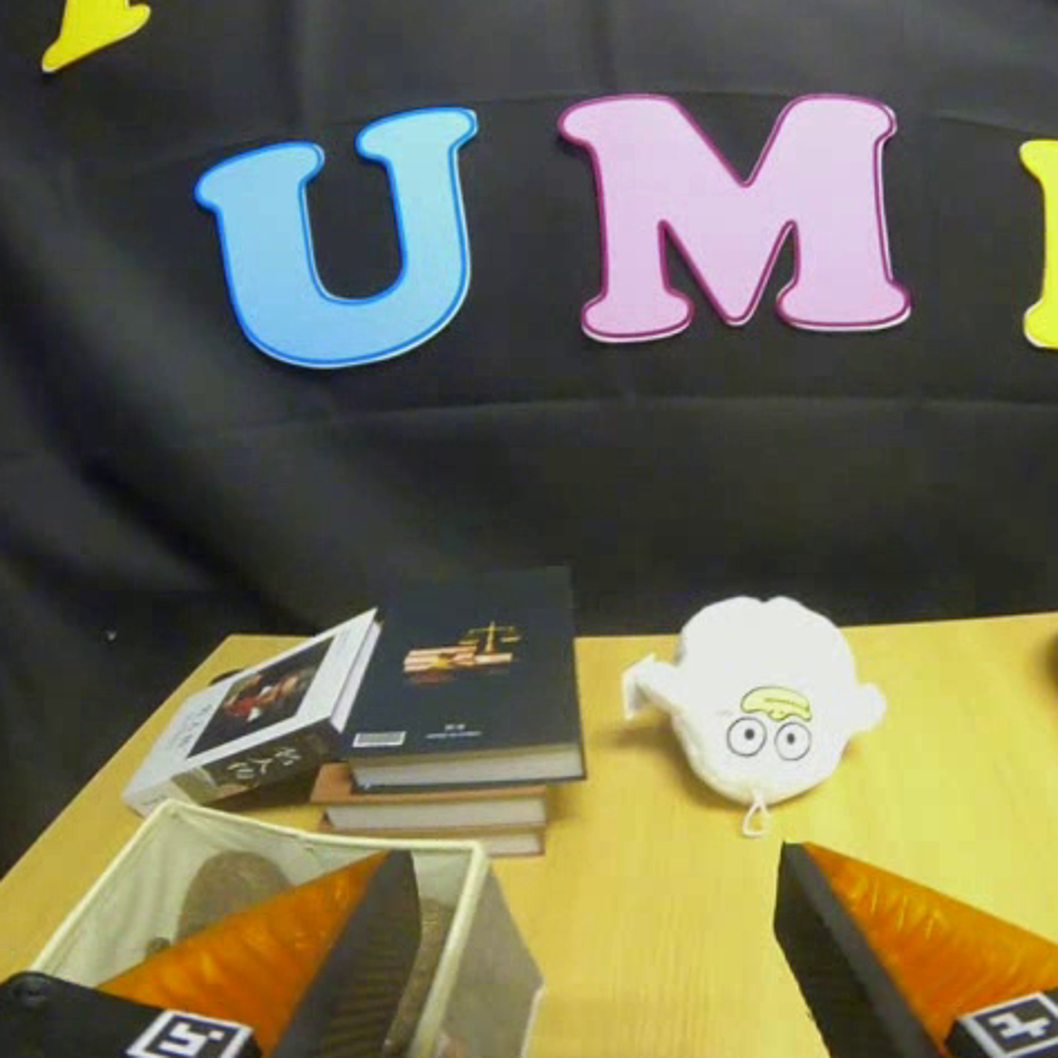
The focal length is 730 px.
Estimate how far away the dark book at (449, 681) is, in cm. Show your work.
Actual span ≈ 16.1 cm
Edges: (358, 688), (575, 673)
Span in pixels = √((575 - 358)² + (688 - 673)²) = 218 px
Depth = focal length · actual span / span in pixels = 730 · 16.1 / 218 = 53.9 cm
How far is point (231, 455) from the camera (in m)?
0.79
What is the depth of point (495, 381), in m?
0.76
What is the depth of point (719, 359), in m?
0.75
